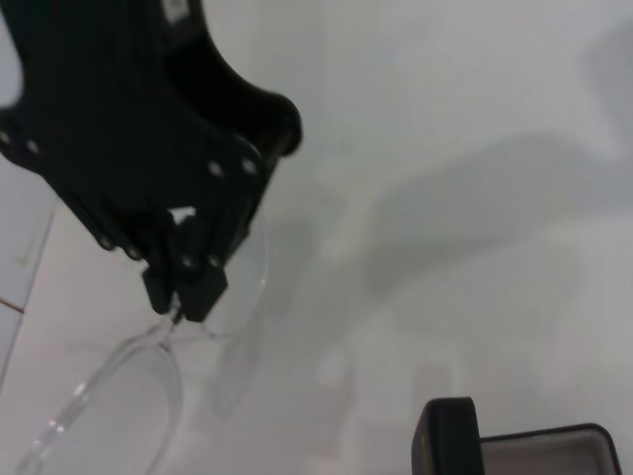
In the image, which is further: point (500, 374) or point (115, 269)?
point (115, 269)

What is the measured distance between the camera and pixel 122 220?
208mm

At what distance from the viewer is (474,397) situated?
0.288 metres

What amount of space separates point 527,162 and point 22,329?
38.3 centimetres

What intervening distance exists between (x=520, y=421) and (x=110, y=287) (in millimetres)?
300

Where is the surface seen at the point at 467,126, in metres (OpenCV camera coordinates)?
(0.095, -0.069, 0.366)

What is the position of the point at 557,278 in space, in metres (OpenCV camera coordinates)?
(0.121, 0.019, 0.297)

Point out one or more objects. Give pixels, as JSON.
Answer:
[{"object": "glasses", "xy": [148, 386]}]

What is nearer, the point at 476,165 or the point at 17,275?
the point at 476,165

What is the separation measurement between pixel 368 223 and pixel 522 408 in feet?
0.456

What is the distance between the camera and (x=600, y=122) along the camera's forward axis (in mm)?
327

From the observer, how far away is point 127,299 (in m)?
0.431

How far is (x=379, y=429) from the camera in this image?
301 millimetres

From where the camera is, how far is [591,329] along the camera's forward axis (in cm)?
27.9

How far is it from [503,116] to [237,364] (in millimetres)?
216

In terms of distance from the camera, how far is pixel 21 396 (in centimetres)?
43.2

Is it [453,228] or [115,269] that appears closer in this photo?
[453,228]

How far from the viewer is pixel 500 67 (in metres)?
0.376
